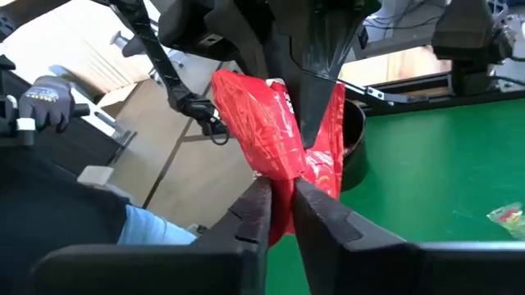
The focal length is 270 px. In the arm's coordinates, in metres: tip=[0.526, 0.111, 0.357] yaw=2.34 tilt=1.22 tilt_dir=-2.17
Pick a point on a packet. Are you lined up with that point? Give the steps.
Packet: pixel (271, 130)
Spot straight below the gripper: (286, 190)
Offset right in the image ≈ 0.007 m (measured parallel to the ground, though from here the point appears left of the landing spot)
Offset up in the image ≈ 0.009 m
Image right, in the arm's axes = (cos(yaw), sin(yaw)) = (cos(2.34), sin(2.34)) = (-0.696, 0.718)
Image up, in the arm's axes = (-sin(yaw), cos(yaw)) = (-0.718, -0.696)
Move = offset right * image right + offset up * image up = 0.007 * (-0.696, 0.718) + 0.009 * (-0.718, -0.696) = (-0.011, -0.001) m
New position = tip + move = (0.526, 0.111) + (-0.011, -0.001) = (0.515, 0.110) m
Length of the move = sqrt((-0.011)^2 + (-0.001)^2) = 0.011 m
Lined up (within 0.02 m)? 0.011 < 0.02, so yes
